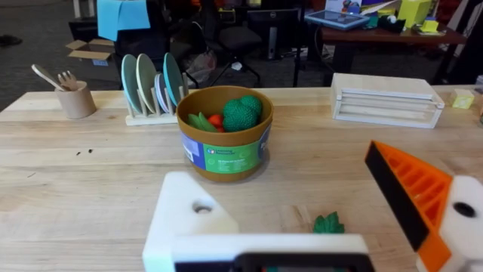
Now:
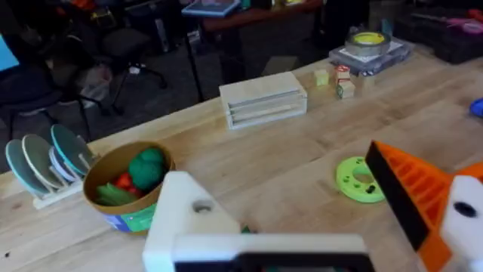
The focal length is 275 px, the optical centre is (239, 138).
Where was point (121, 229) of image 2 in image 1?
[195, 163]
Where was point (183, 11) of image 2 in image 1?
[305, 17]
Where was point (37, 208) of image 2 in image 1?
[127, 124]
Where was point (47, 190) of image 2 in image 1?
[141, 111]
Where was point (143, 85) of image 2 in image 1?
[239, 81]
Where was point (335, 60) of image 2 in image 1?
[482, 88]
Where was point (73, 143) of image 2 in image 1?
[176, 79]
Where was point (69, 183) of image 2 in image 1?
[161, 113]
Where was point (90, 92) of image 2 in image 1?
[193, 73]
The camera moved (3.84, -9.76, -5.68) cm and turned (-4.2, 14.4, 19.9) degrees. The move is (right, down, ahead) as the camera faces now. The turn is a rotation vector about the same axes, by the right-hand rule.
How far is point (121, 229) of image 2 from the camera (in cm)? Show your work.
Same point in image 1: (195, 163)
Lens distortion: small
Without the rotation = (195, 163) rotated by (4.2, -14.4, -19.9) degrees = (130, 171)
Parallax in y = 171 - 229 = -58 px
Pixels from centre = 171 - 138 = 33 px
Depth = (focal length * move down - pixels from centre * move ahead) / parallax = (275 * (-9.76) - 33 * (-5.68)) / (-58) = (-2684 - (-187.44)) / (-58) = -2496.56 / (-58) = 43.0 cm
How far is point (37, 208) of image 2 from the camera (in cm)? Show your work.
Same point in image 1: (127, 124)
Lens distortion: small
Without the rotation = (127, 124) rotated by (4.2, -14.4, -19.9) degrees = (35, 159)
Parallax in y = 159 - 208 = -49 px
Pixels from centre = 159 - 138 = 21 px
Depth = (focal length * move down - pixels from centre * move ahead) / parallax = (275 * (-9.76) - 21 * (-5.68)) / (-49) = (-2684 - (-119.28)) / (-49) = -2564.72 / (-49) = 52.3 cm
